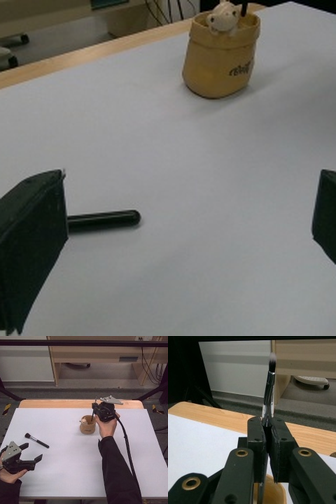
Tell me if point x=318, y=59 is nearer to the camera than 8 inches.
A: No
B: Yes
A
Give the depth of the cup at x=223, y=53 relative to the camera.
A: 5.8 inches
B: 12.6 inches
B
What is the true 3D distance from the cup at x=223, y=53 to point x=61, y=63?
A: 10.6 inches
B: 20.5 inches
A
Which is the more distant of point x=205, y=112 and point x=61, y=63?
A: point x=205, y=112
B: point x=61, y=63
B
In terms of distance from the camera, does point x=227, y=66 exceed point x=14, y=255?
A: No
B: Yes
B
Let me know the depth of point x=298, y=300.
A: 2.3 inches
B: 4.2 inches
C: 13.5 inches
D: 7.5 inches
D
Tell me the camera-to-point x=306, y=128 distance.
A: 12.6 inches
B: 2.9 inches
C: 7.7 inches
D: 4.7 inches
A
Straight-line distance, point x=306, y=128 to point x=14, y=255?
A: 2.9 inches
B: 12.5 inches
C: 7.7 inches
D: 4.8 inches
B
